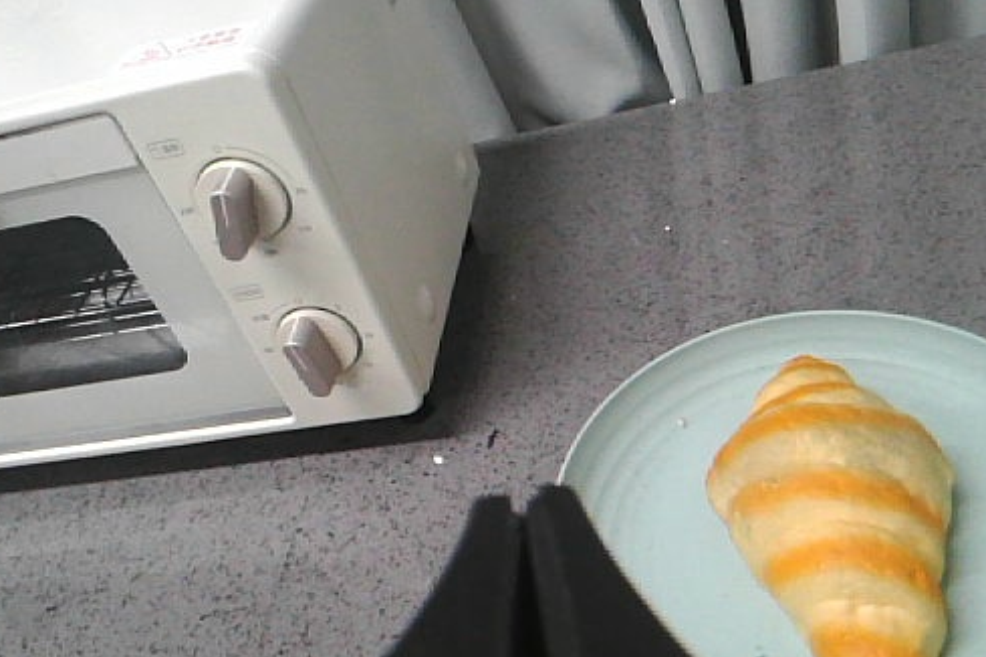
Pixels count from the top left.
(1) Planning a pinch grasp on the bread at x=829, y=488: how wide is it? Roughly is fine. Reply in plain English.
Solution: I'd say 8 cm.
